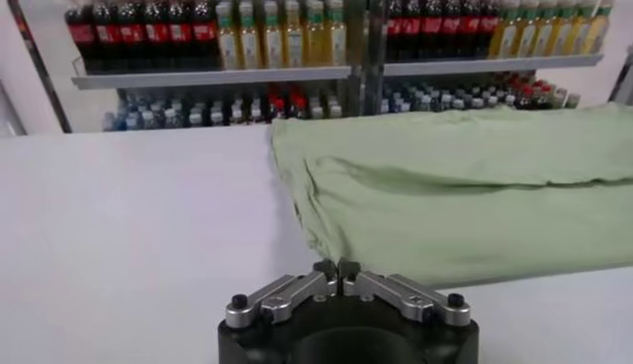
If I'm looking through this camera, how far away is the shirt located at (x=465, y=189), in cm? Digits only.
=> 32.6
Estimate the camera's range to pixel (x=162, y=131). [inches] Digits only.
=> 17.2
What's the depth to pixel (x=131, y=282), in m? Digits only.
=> 0.221
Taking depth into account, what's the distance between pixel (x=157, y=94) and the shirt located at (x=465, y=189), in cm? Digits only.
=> 130.3
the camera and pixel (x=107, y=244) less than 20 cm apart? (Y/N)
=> N.
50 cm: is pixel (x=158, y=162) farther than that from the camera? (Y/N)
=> N.
